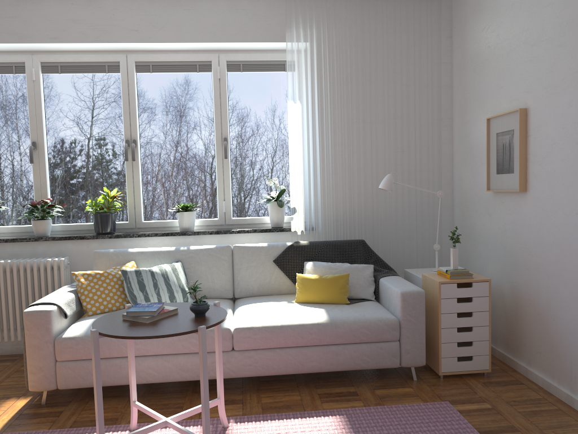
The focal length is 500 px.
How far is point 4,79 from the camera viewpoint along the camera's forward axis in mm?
4129

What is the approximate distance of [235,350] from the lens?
308cm

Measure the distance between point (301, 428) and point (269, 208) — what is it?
2.03 m

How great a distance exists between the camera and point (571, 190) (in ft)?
9.04

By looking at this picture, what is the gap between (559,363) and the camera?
292 cm

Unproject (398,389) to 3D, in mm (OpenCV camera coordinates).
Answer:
(679, 1013, 3109)

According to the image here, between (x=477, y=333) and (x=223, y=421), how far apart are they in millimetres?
1709

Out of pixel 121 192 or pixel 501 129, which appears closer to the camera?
pixel 501 129

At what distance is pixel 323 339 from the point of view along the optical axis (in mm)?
3100

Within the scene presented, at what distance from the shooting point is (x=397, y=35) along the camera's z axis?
4.09 metres

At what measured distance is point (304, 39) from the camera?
4.02 meters

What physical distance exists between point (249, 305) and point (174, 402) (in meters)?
0.81

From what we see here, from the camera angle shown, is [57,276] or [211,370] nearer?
[211,370]

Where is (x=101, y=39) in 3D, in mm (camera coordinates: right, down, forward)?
(-1472, -1461, 3936)

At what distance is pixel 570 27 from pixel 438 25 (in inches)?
59.9

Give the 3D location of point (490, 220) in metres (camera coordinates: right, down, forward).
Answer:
(1.48, -0.04, 3.67)

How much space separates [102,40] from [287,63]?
1.47 meters

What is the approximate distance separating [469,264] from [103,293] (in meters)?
2.80

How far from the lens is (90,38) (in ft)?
12.9

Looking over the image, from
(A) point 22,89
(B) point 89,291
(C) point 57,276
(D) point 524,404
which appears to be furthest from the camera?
(A) point 22,89

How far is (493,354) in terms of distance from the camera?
12.0ft

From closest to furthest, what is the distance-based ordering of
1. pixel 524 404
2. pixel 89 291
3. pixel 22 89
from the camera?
pixel 524 404
pixel 89 291
pixel 22 89

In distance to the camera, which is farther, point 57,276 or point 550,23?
point 57,276
